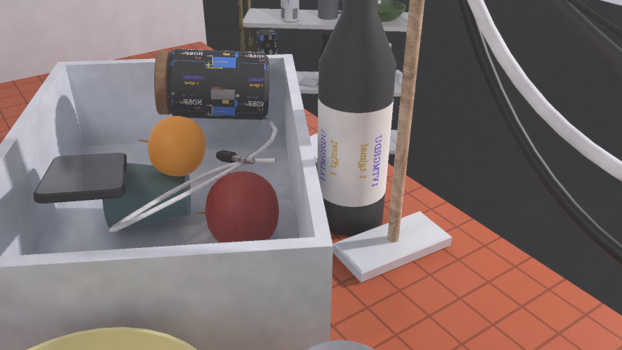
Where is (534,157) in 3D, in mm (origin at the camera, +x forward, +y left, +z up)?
(410, -157, 12)

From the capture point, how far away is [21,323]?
17.55 inches

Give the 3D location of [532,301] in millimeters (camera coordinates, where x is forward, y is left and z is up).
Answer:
(556, -211, -121)

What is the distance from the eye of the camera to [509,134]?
2805 millimetres

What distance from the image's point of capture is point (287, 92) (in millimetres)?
725

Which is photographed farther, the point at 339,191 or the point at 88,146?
the point at 88,146

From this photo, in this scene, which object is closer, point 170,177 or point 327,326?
point 327,326

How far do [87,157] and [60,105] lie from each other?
0.465ft

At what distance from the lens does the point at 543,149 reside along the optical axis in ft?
8.80

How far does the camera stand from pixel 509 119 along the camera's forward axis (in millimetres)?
420

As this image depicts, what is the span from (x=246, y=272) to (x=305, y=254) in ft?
0.16

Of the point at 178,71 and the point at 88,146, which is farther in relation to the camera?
the point at 88,146

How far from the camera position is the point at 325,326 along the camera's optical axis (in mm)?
482

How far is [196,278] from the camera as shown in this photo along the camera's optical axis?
44.0 cm

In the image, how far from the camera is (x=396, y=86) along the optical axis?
8.320 ft

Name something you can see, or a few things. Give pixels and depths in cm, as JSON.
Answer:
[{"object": "jar", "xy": [212, 84], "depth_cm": 67.0}, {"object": "plug", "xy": [233, 157], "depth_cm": 61.3}, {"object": "phone", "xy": [83, 178], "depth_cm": 52.6}]

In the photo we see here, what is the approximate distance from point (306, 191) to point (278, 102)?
313 millimetres

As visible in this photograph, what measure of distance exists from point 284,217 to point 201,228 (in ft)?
0.31
